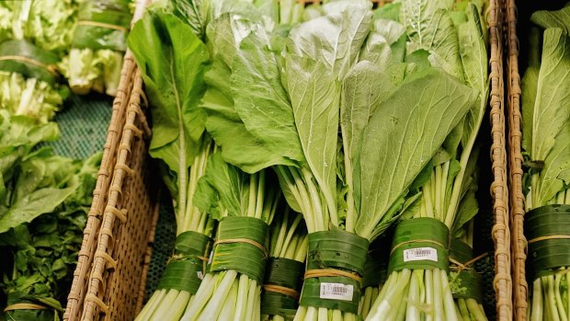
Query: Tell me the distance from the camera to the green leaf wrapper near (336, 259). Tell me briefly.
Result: About 95.8 centimeters.
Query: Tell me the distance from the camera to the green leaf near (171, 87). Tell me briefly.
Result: About 116.2 centimeters.
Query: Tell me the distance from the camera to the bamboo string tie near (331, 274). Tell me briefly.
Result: About 95.6 centimeters.
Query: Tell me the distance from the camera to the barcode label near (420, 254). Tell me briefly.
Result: About 96.6 centimeters.
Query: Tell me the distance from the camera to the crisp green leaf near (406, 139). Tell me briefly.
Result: About 100.2 centimeters.
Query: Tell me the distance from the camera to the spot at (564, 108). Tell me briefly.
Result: About 105.2 centimeters.
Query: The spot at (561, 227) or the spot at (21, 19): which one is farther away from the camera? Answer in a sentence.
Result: The spot at (21, 19) is further away.
